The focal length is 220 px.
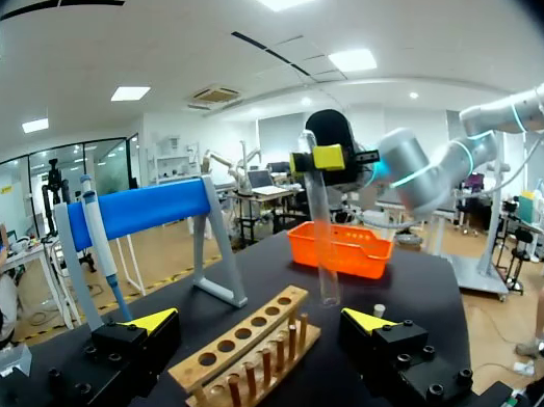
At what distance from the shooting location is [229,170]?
2971 millimetres

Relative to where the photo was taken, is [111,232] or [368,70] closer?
[111,232]

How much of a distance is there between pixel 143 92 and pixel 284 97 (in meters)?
2.721

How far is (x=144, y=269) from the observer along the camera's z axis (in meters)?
2.193

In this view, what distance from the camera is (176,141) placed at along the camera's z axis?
4.454 metres

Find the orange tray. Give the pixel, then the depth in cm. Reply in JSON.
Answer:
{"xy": [341, 250], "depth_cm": 53.9}

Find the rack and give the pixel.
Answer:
(245, 357)

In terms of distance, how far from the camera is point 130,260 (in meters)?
2.452

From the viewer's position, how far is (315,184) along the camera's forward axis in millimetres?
227

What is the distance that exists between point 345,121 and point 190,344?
436 mm

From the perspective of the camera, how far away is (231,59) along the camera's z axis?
257.5 cm

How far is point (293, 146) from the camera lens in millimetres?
5840

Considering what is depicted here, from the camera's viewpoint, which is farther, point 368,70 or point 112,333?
point 368,70

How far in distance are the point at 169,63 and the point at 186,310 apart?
312.3 cm

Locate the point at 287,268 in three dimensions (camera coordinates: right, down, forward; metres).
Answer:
(0.045, 0.180, 0.597)

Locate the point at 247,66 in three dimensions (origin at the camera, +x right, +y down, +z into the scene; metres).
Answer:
(-0.336, -2.090, 2.871)

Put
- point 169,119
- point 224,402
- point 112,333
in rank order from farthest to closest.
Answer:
1. point 169,119
2. point 224,402
3. point 112,333

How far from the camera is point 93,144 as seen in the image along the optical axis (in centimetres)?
403.9

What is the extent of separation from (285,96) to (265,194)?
285.2 centimetres
